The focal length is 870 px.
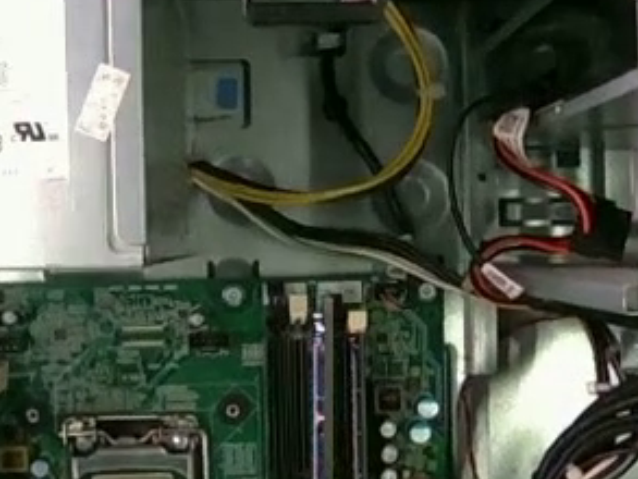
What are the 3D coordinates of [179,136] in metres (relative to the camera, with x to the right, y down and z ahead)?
(-0.043, -0.032, 0.266)

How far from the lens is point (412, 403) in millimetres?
325

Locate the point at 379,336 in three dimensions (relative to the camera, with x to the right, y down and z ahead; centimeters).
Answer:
(2.3, 3.7, 32.6)

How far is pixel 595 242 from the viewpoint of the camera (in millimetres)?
254

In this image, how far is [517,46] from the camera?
0.978 ft

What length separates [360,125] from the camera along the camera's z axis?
33.7cm

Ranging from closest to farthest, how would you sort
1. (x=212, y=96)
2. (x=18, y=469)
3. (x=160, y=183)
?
1. (x=160, y=183)
2. (x=18, y=469)
3. (x=212, y=96)

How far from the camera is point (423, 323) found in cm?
32.8

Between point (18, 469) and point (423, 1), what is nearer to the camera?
point (18, 469)

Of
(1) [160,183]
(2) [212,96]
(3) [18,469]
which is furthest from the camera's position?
(2) [212,96]

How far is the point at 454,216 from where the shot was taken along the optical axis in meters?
0.34

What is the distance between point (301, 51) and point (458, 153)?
0.237ft

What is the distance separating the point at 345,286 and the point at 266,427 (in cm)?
6.0

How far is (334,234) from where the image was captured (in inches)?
12.78

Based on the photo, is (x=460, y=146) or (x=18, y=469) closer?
(x=18, y=469)

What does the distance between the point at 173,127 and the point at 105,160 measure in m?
0.07

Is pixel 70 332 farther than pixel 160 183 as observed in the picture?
Yes

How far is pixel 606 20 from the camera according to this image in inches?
8.68

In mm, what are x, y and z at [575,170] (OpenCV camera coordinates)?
(98, -26, 338)

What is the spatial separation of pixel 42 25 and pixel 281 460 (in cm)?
19.3

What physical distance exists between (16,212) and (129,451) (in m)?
0.16

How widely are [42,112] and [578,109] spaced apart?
0.14 m

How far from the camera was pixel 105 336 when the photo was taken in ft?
1.05
